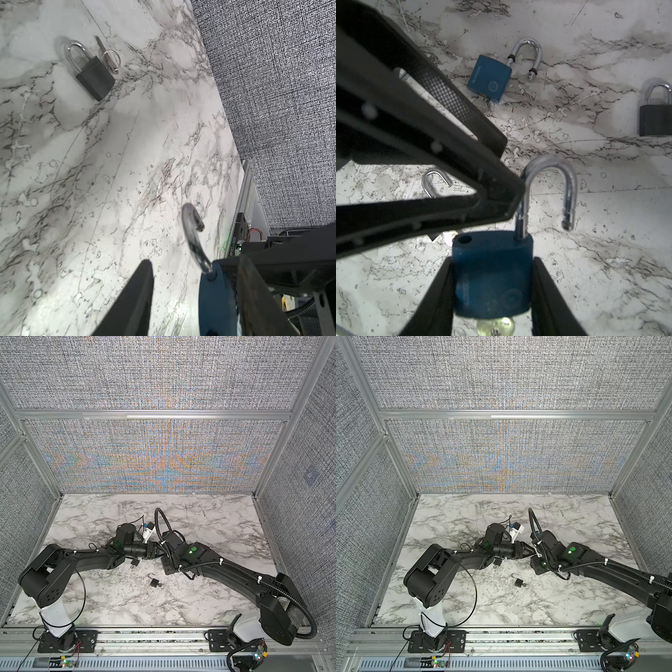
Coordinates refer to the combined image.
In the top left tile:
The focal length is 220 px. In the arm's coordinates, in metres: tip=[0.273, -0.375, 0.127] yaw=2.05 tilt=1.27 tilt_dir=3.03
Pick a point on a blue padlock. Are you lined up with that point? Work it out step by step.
Blue padlock: pixel (214, 300)
Where the gripper would land if lowered vertically: (37, 268)
Offset right in the image ≈ 0.027 m
Offset up in the image ≈ -0.013 m
Image right, in the arm's axes = (cos(yaw), sin(yaw)) = (cos(2.05), sin(2.05)) = (-0.461, 0.887)
Image up, in the arm's axes = (-sin(yaw), cos(yaw)) = (-0.887, -0.461)
Move = offset right * image right + offset up * image up = 0.027 * (-0.461, 0.887) + (-0.013) * (-0.887, -0.461) = (-0.001, 0.030) m
Target = tip + move = (0.273, -0.375) + (-0.001, 0.030) = (0.272, -0.345) m
Distance to move = sqrt((-0.001)^2 + 0.030^2) = 0.030 m
Lined up (within 0.02 m)? 0.030 >= 0.02, so no
